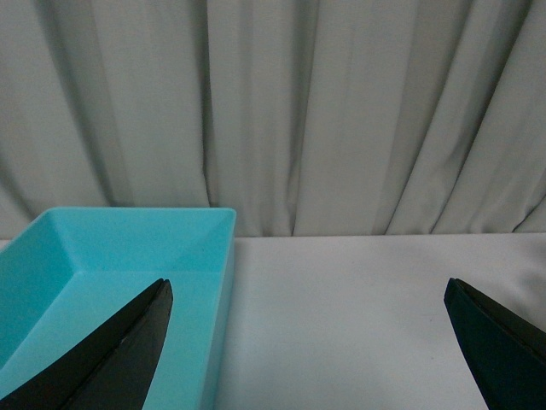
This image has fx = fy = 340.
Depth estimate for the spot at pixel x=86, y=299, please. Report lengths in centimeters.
42.4 cm.
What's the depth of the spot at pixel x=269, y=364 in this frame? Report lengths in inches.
13.9 in.
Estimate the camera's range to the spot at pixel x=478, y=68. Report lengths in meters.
0.394 m.
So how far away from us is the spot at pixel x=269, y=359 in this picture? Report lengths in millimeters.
360 mm.
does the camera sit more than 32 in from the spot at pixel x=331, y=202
No.
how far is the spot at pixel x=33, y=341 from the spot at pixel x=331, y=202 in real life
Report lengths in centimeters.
40.3 cm.
